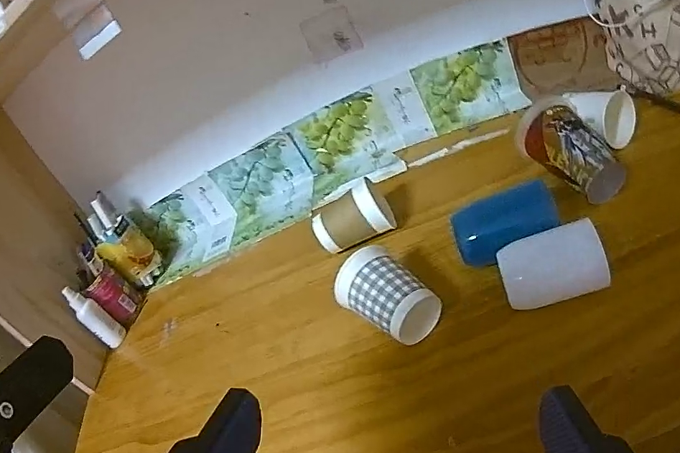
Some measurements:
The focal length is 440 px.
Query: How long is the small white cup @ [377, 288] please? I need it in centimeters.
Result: 10.1 centimeters
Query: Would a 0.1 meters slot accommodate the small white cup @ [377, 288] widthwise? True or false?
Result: true
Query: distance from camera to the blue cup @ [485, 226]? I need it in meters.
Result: 0.399 meters
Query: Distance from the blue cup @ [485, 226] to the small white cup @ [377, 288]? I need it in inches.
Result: 4.4 inches
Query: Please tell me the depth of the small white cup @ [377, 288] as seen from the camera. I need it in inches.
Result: 15.3 inches
